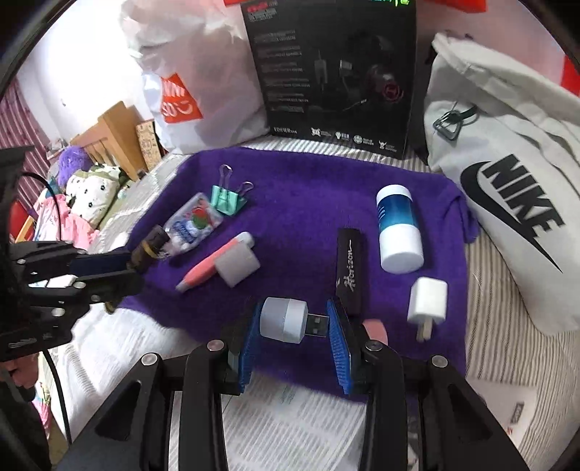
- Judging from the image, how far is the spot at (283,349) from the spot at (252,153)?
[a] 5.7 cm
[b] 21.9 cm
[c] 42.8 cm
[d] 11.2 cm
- b
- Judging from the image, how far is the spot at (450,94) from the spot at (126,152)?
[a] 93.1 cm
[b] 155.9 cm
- a
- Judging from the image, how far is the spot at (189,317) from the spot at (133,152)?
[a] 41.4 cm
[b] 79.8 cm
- b
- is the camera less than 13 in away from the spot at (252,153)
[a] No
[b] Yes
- b
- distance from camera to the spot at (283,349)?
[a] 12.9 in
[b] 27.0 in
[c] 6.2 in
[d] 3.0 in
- c
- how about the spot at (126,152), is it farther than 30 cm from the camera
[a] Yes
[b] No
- a
